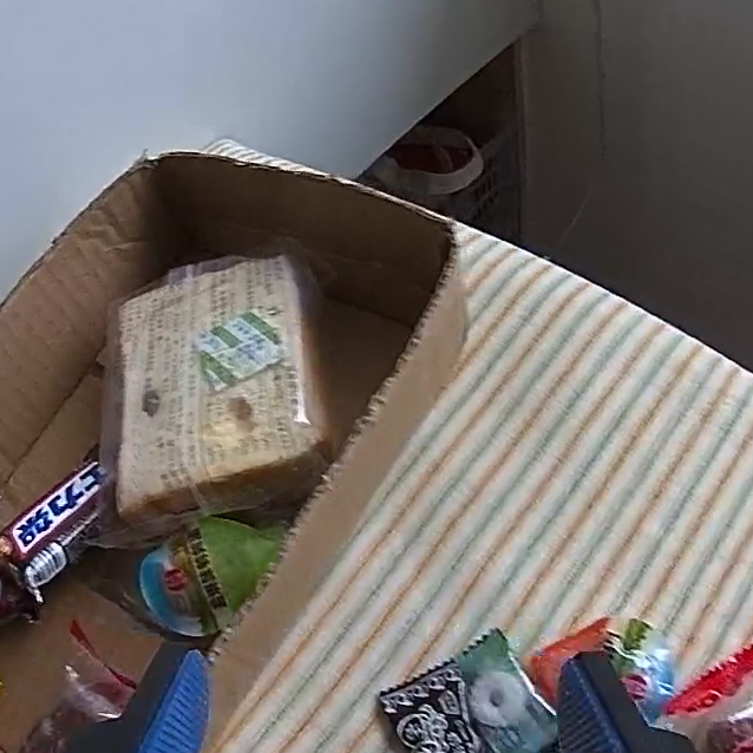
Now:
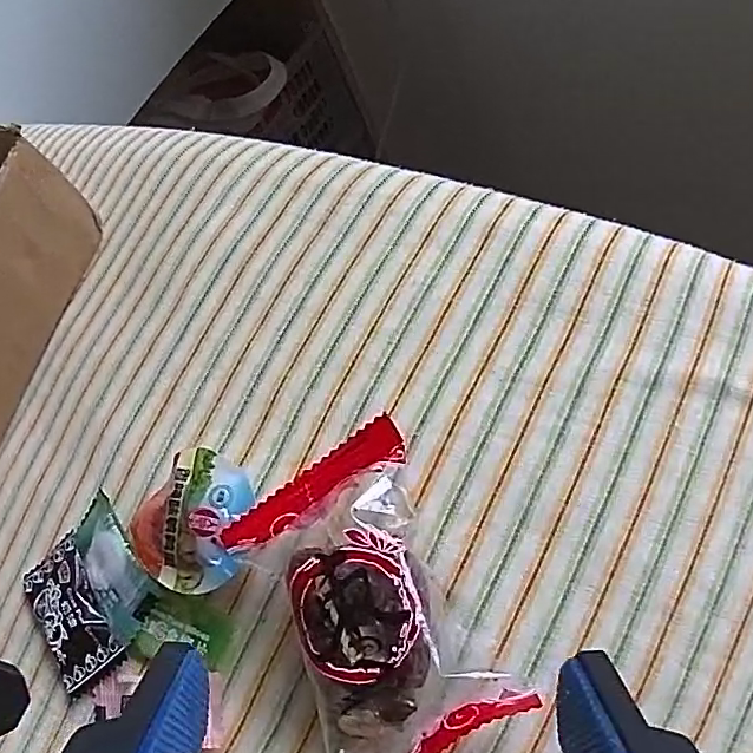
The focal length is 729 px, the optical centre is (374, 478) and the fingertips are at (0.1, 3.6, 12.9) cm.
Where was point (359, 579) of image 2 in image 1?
out of view
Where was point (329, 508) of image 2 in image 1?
[737, 689]
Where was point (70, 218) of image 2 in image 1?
[461, 328]
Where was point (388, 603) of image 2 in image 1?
out of view
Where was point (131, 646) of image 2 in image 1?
out of view
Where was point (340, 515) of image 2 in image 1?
[747, 697]
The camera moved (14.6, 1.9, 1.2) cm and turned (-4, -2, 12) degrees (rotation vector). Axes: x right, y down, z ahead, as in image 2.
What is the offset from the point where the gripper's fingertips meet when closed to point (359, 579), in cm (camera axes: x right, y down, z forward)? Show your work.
Match in image 1: out of view, so can't triangulate
Estimated depth ~ 16.9 cm
Right of the camera = (x - centre x) * depth / focal length = (359 - 374) * 16.9 / 729 = -0.3 cm
Down from the camera = (y - centre y) * depth / focal length = (579 - 478) * 16.9 / 729 = 2.3 cm
Offset = (right, down, depth) - fingertips = (-0.3, 2.3, 16.9) - (0.1, 3.6, 12.9) = (-0.4, -1.3, 4.0) cm
If I closed now, would that point be between the fingertips? no
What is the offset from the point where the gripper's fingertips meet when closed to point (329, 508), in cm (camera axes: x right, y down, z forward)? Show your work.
Match in image 1: (737, 689)
Lens distortion: too large to triangulate
Estimated depth ~ 18.4 cm
Right of the camera = (x - centre x) * depth / focal length = (329 - 374) * 18.4 / 729 = -1.1 cm
Down from the camera = (y - centre y) * depth / focal length = (508 - 478) * 18.4 / 729 = 0.8 cm
Offset = (right, down, depth) - fingertips = (-1.1, 0.8, 18.4) - (0.1, 3.6, 12.9) = (-1.2, -2.8, 5.5) cm
If I closed now, would that point be between the fingertips? no
